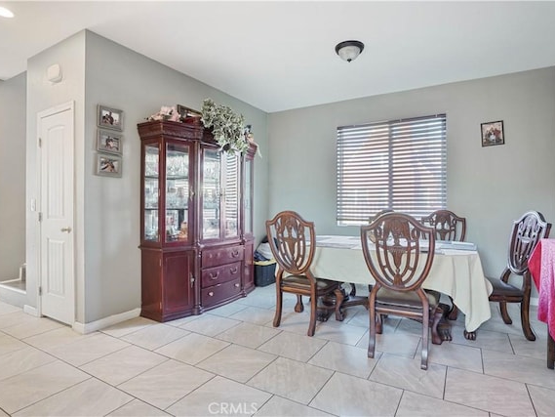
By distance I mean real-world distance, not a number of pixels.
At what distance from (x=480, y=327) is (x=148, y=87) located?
13.1 ft

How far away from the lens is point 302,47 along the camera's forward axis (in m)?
3.05

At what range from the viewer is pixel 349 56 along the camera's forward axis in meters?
3.01

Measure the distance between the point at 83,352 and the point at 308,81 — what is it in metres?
3.60

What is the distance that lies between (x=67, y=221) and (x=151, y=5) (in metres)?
1.99

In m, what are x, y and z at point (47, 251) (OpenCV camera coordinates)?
(-2.27, 0.42, 3.15)

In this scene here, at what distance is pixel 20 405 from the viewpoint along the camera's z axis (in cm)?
180

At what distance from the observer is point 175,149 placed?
3.23m

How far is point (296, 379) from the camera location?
6.64 feet

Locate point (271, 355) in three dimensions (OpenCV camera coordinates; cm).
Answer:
(-4, 110, 235)

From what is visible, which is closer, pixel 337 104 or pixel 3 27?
pixel 3 27

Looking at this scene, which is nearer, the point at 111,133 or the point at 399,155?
the point at 111,133

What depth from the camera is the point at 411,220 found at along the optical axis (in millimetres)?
2112

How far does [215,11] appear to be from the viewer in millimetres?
2505

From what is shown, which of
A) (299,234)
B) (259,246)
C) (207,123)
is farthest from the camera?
(259,246)

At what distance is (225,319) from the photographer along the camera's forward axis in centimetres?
314

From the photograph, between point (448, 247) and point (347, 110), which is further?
point (347, 110)

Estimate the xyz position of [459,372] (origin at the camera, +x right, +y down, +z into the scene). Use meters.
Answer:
(1.22, 1.09, 2.06)

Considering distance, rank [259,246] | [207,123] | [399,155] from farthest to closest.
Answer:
[259,246] > [399,155] > [207,123]

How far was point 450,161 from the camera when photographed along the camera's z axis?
3.87m

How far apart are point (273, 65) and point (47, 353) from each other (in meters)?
3.37

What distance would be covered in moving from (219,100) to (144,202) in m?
1.87

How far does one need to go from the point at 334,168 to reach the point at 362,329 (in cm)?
251
